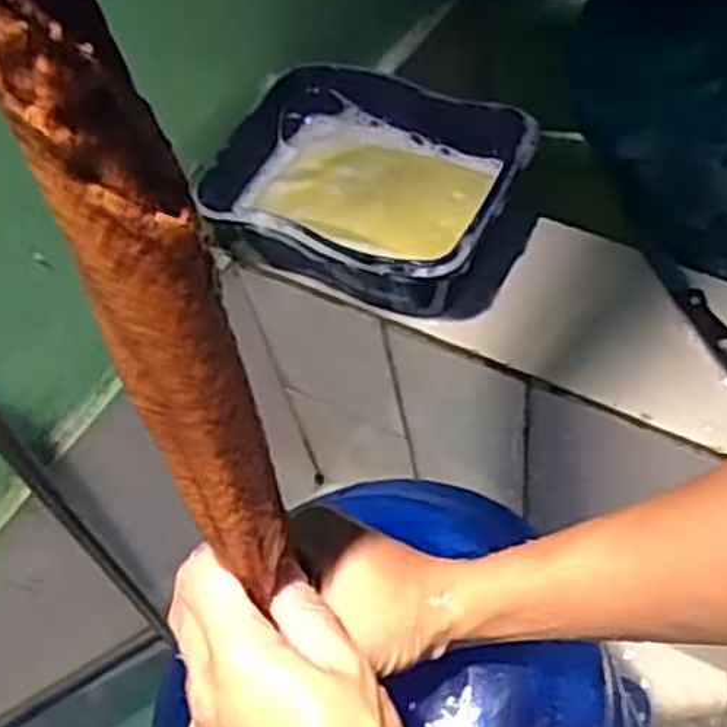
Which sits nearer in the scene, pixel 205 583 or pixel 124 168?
pixel 124 168

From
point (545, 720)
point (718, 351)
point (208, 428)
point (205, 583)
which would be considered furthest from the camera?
point (718, 351)

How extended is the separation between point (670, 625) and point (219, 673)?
0.181 m

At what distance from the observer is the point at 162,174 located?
250mm

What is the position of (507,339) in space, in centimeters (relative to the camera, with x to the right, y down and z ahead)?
(10.1, -1.7, 63.4)

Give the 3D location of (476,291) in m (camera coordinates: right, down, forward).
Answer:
(0.082, -0.052, 0.658)

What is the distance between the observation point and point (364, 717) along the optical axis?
0.331 metres

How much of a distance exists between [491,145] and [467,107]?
0.033 metres

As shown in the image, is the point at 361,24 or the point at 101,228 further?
the point at 361,24

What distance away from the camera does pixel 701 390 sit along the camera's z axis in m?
0.584

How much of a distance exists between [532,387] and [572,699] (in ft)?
0.751

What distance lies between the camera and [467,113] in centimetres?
66.1

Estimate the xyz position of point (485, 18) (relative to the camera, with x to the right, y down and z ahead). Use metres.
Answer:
(0.112, -0.314, 0.838)

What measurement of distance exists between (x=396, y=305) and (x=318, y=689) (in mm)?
367

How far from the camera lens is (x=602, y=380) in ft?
1.984

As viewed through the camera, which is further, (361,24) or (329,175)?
(361,24)

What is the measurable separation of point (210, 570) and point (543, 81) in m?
0.654

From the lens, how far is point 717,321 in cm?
60.5

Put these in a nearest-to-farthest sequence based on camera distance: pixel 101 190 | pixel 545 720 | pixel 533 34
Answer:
pixel 101 190 < pixel 545 720 < pixel 533 34

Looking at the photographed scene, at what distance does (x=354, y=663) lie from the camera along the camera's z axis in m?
0.351

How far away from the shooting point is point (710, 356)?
59.5 cm

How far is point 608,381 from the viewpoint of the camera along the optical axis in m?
0.603

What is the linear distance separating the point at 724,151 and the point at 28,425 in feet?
1.578
